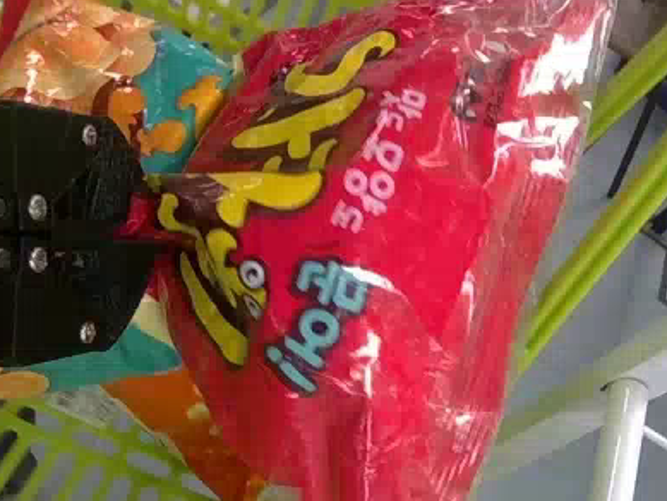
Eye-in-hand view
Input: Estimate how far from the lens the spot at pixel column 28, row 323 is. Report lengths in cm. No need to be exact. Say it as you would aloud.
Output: thirteen centimetres
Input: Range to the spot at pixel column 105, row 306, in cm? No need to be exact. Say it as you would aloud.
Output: fifteen centimetres
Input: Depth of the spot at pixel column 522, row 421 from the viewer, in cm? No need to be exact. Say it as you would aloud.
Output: twenty-seven centimetres
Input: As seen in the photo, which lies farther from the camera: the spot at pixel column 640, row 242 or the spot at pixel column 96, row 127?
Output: the spot at pixel column 640, row 242
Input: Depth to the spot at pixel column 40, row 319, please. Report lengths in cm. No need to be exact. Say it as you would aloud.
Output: thirteen centimetres
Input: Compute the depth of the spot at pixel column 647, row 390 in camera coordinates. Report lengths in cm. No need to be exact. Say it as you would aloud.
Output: twenty-two centimetres
